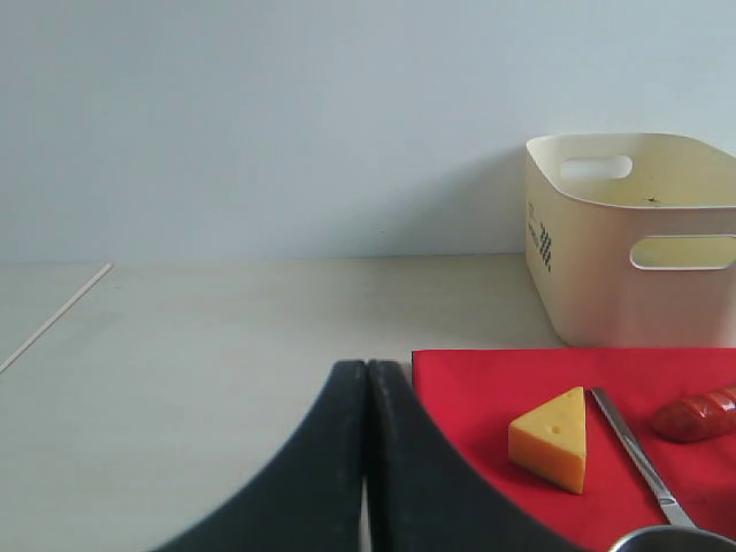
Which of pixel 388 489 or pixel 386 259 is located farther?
pixel 386 259

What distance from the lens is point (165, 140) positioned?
2.173ft

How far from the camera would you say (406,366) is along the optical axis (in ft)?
1.59

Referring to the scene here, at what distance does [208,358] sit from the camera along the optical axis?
524mm

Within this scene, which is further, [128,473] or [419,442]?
[128,473]

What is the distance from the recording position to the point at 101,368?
1.709 ft

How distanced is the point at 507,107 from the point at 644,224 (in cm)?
24.4

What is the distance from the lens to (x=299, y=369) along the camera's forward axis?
49.9 centimetres

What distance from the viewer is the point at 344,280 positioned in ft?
2.17

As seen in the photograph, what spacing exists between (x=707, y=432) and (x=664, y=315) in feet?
0.39

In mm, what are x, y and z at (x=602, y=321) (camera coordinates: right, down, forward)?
(201, 60, 486)

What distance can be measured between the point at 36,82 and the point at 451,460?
715 millimetres

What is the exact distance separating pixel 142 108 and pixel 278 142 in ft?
0.52

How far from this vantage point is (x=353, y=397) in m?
0.10

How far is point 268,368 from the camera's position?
1.655 ft

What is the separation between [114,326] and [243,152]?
237 millimetres

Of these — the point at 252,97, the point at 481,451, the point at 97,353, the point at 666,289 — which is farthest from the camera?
the point at 252,97

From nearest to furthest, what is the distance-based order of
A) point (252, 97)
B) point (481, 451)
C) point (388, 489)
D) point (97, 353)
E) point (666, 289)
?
point (388, 489)
point (481, 451)
point (666, 289)
point (97, 353)
point (252, 97)

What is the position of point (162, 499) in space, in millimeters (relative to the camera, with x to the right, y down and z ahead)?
(-136, 166, 381)

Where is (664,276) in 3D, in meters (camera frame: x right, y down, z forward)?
(0.241, 0.021, 0.461)

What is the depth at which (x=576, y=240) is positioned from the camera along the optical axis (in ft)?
1.55

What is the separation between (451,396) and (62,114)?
538 millimetres
